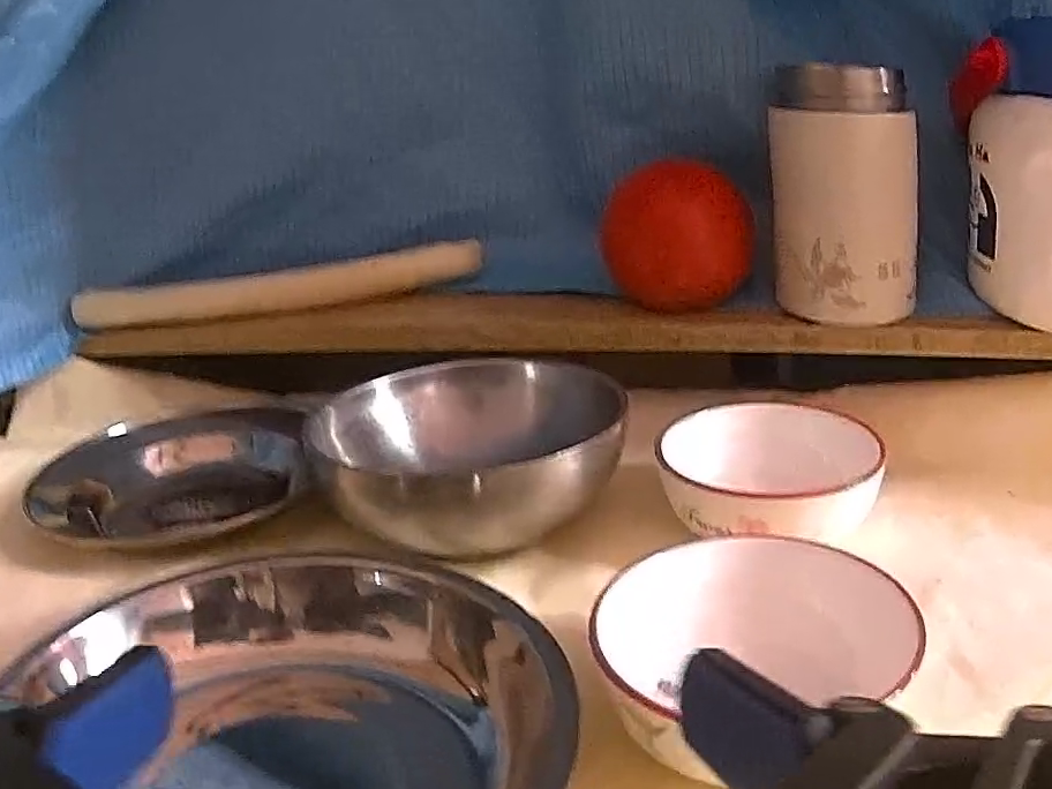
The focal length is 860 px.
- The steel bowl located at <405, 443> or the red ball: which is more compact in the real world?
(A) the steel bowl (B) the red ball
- B
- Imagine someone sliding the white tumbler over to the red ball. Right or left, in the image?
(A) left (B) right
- A
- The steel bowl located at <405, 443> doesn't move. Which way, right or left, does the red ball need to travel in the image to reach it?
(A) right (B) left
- B
